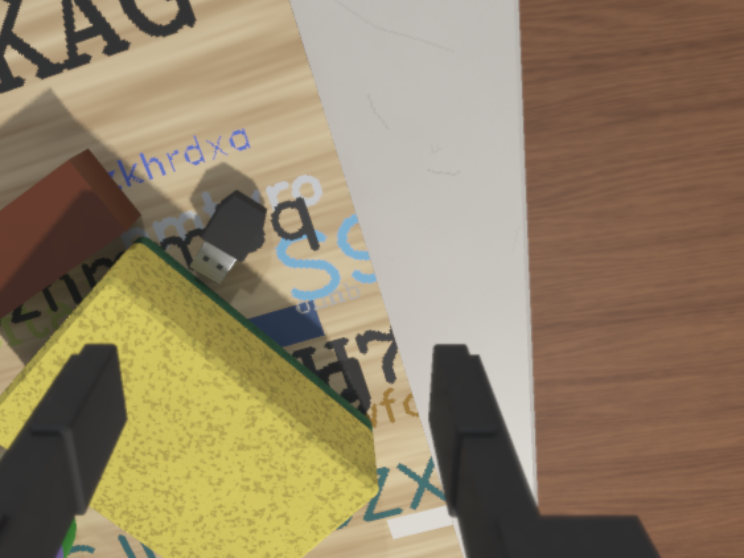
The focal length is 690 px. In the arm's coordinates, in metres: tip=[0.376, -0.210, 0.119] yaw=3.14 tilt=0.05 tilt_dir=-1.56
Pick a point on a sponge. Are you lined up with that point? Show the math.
Sponge: pixel (206, 426)
Where the gripper would land: (301, 211)
Error right in the picture ≈ -0.029 m
Error up in the picture ≈ -0.058 m
Picture right, in the arm's axes = (cos(yaw), sin(yaw)) = (cos(3.14), sin(3.14)) = (-1.000, 0.002)
Picture up, in the arm's axes = (-sin(yaw), cos(yaw)) = (-0.002, -1.000)
Move = error right × picture right + error up × picture up = -0.029 × (-1.000, 0.002) + (-0.058) × (-0.002, -1.000) = (0.029, 0.058) m
Target = tip + move = (0.376, -0.210) + (0.029, 0.058) = (0.405, -0.152) m
Distance to move = √(0.029² + 0.058²) = 0.065 m
Lined up (within 0.02 m)? 0.065 ≥ 0.02, so no
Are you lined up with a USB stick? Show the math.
USB stick: pixel (229, 236)
Where the gripper would land: (301, 211)
Error right in the picture ≈ -0.023 m
Error up in the picture ≈ -0.005 m
Picture right, in the arm's axes = (cos(yaw), sin(yaw)) = (cos(3.14), sin(3.14)) = (-1.000, 0.002)
Picture up, in the arm's axes = (-sin(yaw), cos(yaw)) = (-0.002, -1.000)
Move = error right × picture right + error up × picture up = -0.023 × (-1.000, 0.002) + (-0.005) × (-0.002, -1.000) = (0.023, 0.005) m
Target = tip + move = (0.376, -0.210) + (0.023, 0.005) = (0.399, -0.205) m
Distance to move = √(0.023² + 0.005²) = 0.024 m
Lined up (within 0.02 m)? 0.024 ≥ 0.02, so no
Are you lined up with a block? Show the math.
Block: pixel (24, 247)
Where the gripper would land: (301, 211)
Error right in the picture ≈ -0.087 m
Error up in the picture ≈ -0.006 m
Picture right, in the arm's axes = (cos(yaw), sin(yaw)) = (cos(3.14), sin(3.14)) = (-1.000, 0.002)
Picture up, in the arm's axes = (-sin(yaw), cos(yaw)) = (-0.002, -1.000)
Move = error right × picture right + error up × picture up = -0.087 × (-1.000, 0.002) + (-0.006) × (-0.002, -1.000) = (0.087, 0.006) m
Target = tip + move = (0.376, -0.210) + (0.087, 0.006) = (0.463, -0.204) m
Distance to move = √(0.087² + 0.006²) = 0.087 m
Lined up (within 0.02 m)? 0.087 ≥ 0.02, so no
